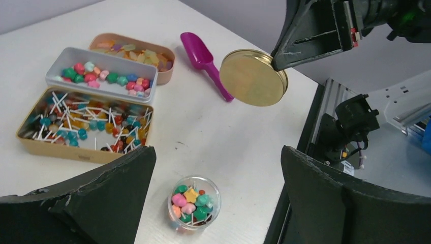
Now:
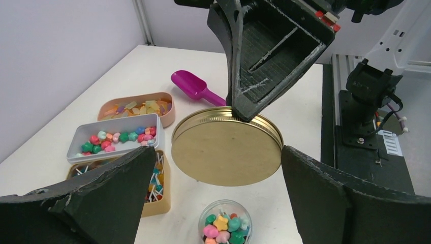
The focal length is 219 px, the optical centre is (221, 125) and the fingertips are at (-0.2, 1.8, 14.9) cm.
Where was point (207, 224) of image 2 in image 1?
[177, 192]
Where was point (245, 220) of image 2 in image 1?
[213, 200]
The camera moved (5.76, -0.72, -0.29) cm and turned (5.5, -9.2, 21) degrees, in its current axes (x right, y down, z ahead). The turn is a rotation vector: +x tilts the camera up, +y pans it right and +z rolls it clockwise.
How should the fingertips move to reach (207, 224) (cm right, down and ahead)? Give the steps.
In image 1: (177, 192)
Lens distortion: small
With the camera's turn undone = (177, 192) rotated by (-5.5, 9.2, -21) degrees = (242, 220)
Parallax in x = 242 − 207 = 35 px
Pixels from centre = 242 − 221 = 21 px
Depth = (focal length × move right − pixels from centre × move ahead) / parallax = (219 × 5.76 − 21 × (-0.29)) / 35 = (1261.44 − (-6.09)) / 35 = 1267.53 / 35 = 36.2 cm
Right of the camera ≈ -2.4 cm
Down from the camera ≈ 16.6 cm
Offset = (right, down, depth) − fingertips = (-2.4, 16.6, 36.2) − (-0.2, 1.8, 14.9) = (-2.2, 14.8, 21.3) cm
Would closing now pinch that exact spot? no
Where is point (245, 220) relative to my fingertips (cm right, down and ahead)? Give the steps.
In image 1: (213, 200)
Lens distortion: small
With the camera's turn undone = (213, 200) rotated by (-5.5, 9.2, -21) degrees = (281, 217)
Parallax in x = 281 − 245 = 36 px
Pixels from centre = 281 − 221 = 60 px
Depth = (focal length × move right − pixels from centre × move ahead) / parallax = (219 × 5.76 − 60 × (-0.29)) / 36 = (1261.44 − (-17.4)) / 36 = 1278.84 / 36 = 35.5 cm
Right of the camera ≈ 4.0 cm
Down from the camera ≈ 15.6 cm
Offset = (right, down, depth) − fingertips = (4.0, 15.6, 35.5) − (-0.2, 1.8, 14.9) = (4.2, 13.8, 20.6) cm
Would closing now pinch that exact spot? no
